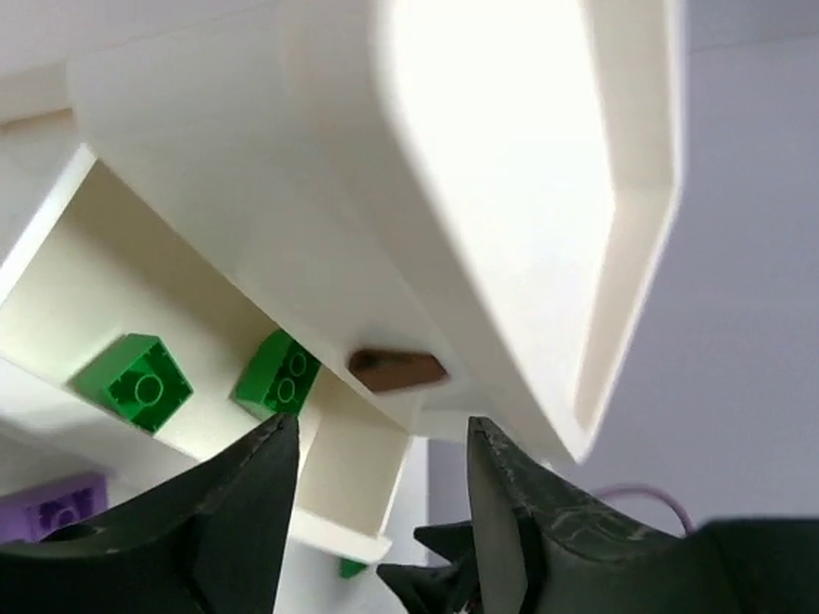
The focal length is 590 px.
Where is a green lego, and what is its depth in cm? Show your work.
Location: (134, 378)
Endpoints: (104, 351), (170, 417)
Apparent size = √((170 − 104)² + (417 − 351)²) = 93 px
Actual size ≈ 3.8 cm
Distance from the camera = focal length × actual size ÷ apparent size = 590 × 3.8 ÷ 93 = 24.1 cm
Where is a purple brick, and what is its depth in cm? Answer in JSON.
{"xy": [28, 513], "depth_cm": 28.1}
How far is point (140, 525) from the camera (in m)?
0.08
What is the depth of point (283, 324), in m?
0.23
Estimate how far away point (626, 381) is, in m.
0.65
